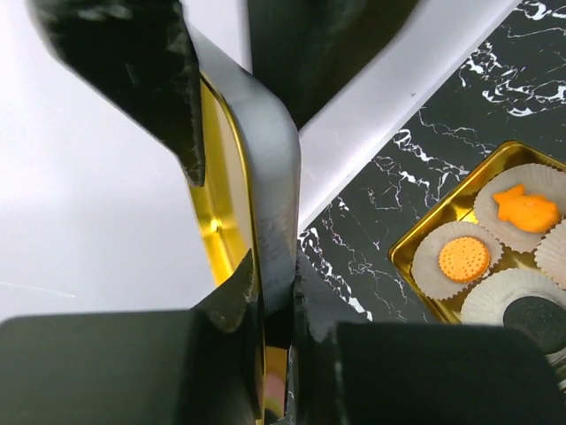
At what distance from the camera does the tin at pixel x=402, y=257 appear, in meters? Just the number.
0.379
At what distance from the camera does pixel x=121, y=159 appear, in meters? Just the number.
0.465
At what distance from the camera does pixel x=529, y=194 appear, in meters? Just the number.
0.330
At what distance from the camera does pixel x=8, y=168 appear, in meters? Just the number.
0.430
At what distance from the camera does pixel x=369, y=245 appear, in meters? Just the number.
0.466
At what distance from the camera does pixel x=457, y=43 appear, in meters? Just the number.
0.495
